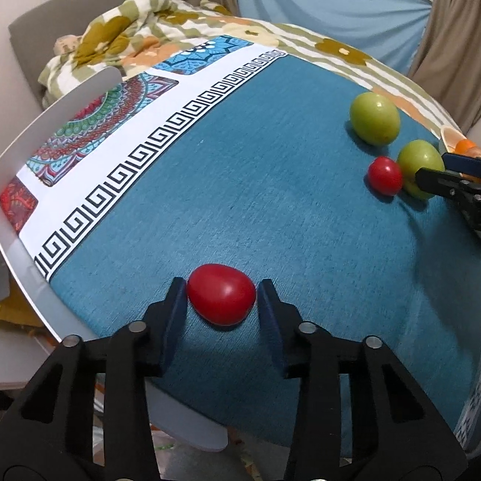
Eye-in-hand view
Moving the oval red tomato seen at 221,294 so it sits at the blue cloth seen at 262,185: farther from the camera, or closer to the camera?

farther

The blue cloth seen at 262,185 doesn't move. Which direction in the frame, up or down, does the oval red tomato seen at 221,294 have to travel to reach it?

up

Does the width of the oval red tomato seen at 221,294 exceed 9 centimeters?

no

